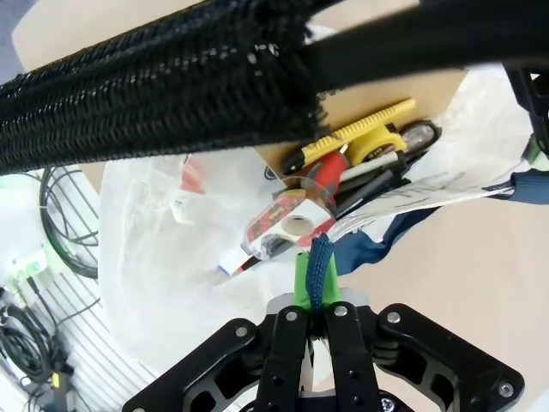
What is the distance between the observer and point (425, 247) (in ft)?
1.151

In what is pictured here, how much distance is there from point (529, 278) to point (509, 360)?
0.142m

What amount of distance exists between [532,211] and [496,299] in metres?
0.140

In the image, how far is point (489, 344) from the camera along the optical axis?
360 mm

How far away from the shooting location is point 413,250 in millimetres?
351

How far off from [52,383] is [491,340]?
75.7cm

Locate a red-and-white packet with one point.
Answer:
[288, 215]

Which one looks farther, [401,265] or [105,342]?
[105,342]

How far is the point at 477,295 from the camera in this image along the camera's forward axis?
13.94 inches

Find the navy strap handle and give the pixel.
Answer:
[320,262]

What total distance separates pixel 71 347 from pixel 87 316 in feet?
0.270

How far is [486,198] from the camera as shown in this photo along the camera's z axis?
0.344 metres

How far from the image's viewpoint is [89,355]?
0.457 meters

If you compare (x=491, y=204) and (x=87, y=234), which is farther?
(x=87, y=234)

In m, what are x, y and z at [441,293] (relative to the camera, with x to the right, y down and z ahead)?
(0.221, 0.102, 0.354)

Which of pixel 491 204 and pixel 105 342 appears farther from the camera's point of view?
pixel 105 342

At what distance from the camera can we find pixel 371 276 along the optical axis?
35.3cm

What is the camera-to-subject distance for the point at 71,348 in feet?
1.493

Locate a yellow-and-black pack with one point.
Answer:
[370, 130]

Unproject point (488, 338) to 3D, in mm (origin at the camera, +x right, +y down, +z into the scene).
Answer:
(324, 183, 359)
